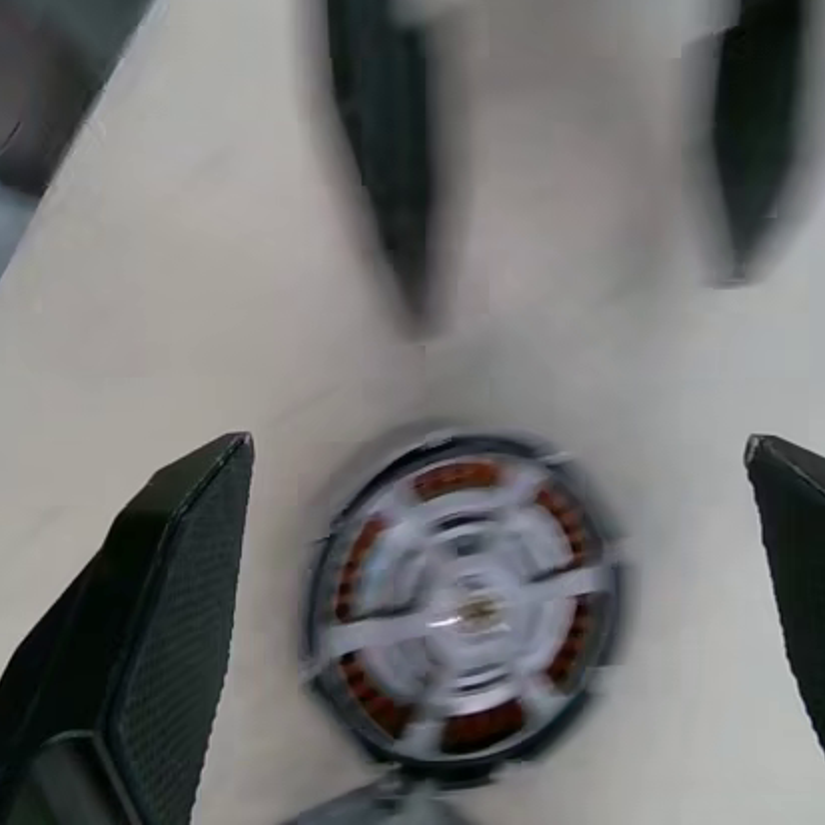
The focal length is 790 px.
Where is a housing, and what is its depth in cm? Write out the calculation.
Location: (462, 610)
Edges: (332, 712), (594, 506)
Size in the image = sqrt((594 - 332)**2 + (712 - 506)**2) = 333 px
True size ~ 7.8 cm
Distance from the camera = focal length * true size / size in the image = 790 * 7.8 / 333 = 18.5 cm
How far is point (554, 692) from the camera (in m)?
0.184
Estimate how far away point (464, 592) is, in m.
0.184
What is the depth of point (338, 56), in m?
0.126
